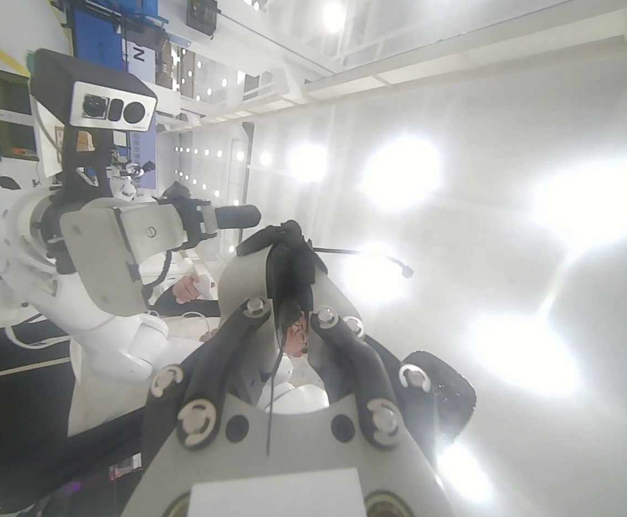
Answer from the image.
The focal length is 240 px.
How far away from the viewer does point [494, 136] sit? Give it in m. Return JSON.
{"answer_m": 2.05}
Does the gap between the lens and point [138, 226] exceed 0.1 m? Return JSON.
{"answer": true}
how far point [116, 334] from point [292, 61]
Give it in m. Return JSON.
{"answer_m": 3.24}
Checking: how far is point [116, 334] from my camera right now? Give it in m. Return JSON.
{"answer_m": 0.37}
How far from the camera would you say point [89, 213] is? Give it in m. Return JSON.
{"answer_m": 0.13}
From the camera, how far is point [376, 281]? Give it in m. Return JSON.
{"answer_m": 3.02}
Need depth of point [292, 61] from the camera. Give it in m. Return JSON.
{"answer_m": 2.65}
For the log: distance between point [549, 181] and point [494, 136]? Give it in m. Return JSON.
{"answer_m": 0.55}
